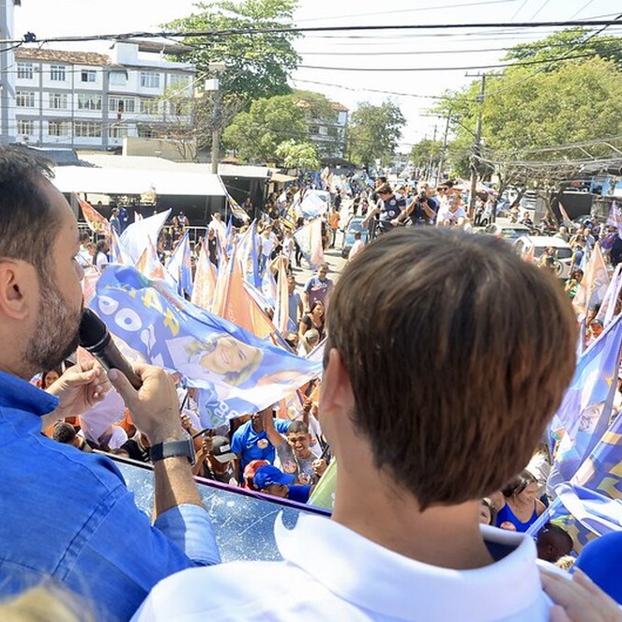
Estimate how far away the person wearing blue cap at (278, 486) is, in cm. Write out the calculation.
Opposite edges: (253, 475), (310, 491)
Physical span ≈ 38.9 cm
Apparent span = √((310 − 253)² + (491 − 475)²) = 59 px
Focal length ≈ 670 px
Depth = focal length × physical span / apparent span = 670 × 38.9 / 59 = 441.7 cm
